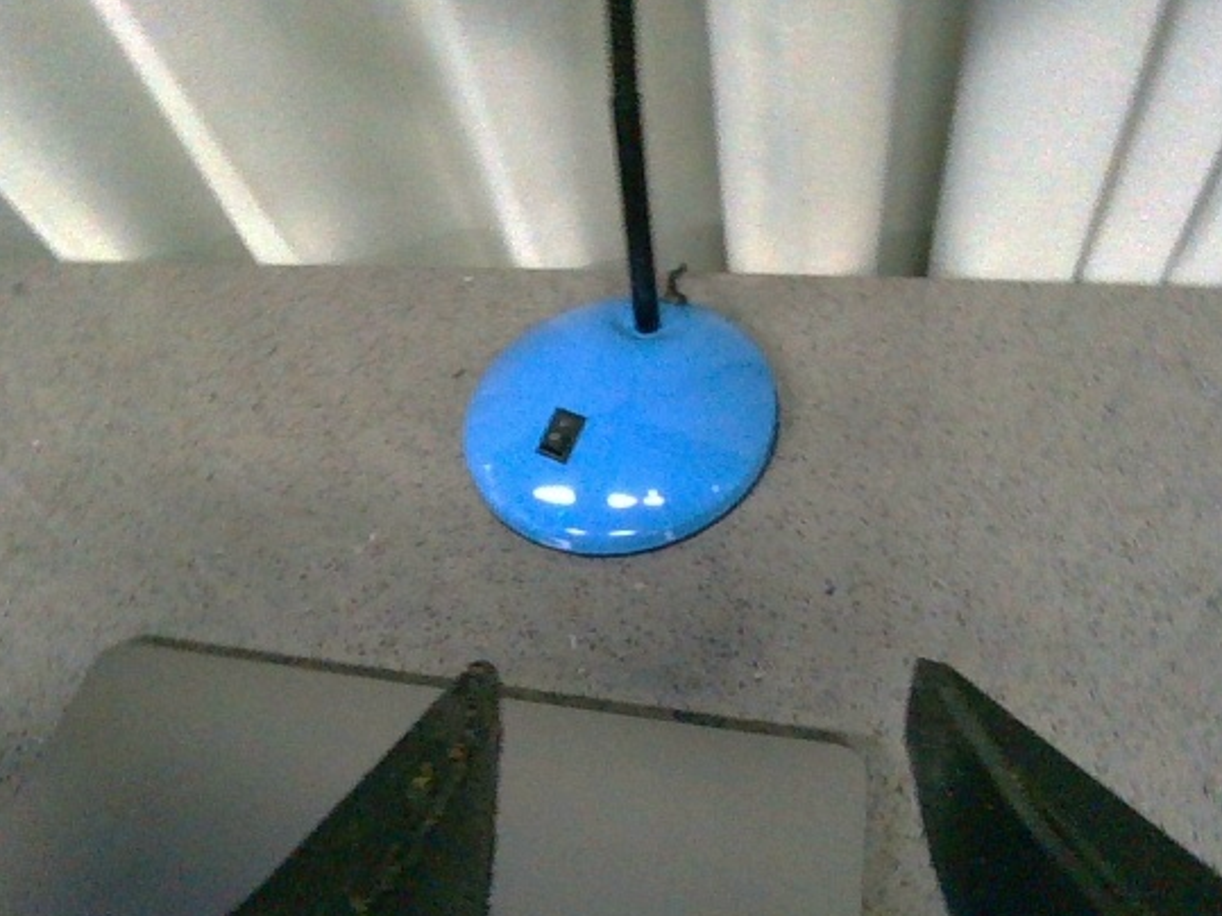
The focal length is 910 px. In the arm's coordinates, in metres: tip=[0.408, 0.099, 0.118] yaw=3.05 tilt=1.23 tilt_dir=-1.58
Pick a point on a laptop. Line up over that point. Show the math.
Laptop: pixel (658, 842)
Where the gripper would land: below the picture
Offset right in the picture ≈ -0.035 m
Offset up in the picture ≈ 0.050 m
Picture right, in the arm's axes = (cos(yaw), sin(yaw)) = (cos(3.05), sin(3.05)) = (-0.996, 0.091)
Picture up, in the arm's axes = (-sin(yaw), cos(yaw)) = (-0.091, -0.996)
Move = offset right × picture right + offset up × picture up = -0.035 × (-0.996, 0.091) + 0.050 × (-0.091, -0.996) = (0.030, -0.053) m
Goal = tip + move = (0.408, 0.099) + (0.030, -0.053) = (0.438, 0.046) m
Distance to move = √(0.030² + (-0.053)²) = 0.061 m
Already lined up (within 0.02 m)? 0.061 ≥ 0.02, so no
